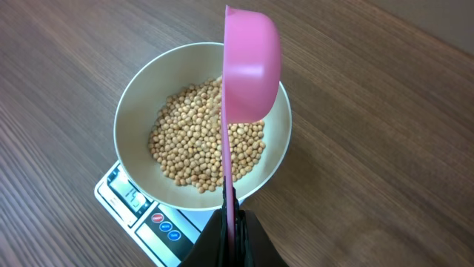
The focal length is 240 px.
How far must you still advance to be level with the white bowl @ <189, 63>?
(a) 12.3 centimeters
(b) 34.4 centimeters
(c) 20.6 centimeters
c
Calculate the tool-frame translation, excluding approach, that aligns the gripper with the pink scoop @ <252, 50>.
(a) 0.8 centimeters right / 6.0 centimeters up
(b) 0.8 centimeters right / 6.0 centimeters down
a
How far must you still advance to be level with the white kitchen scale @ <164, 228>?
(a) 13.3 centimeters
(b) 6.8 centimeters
a
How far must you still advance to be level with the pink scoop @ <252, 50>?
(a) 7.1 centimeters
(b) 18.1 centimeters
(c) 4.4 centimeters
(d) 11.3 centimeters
c
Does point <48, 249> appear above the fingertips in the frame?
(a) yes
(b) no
b
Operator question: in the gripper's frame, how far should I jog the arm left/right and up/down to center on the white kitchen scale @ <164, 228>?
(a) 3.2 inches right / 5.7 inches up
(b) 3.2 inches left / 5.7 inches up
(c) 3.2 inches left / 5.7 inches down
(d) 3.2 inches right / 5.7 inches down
c
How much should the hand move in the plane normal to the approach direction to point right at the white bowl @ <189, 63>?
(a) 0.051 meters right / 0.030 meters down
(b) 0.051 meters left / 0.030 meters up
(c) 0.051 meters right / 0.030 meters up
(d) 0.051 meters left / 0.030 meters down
b
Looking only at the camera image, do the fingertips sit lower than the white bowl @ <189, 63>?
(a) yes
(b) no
a
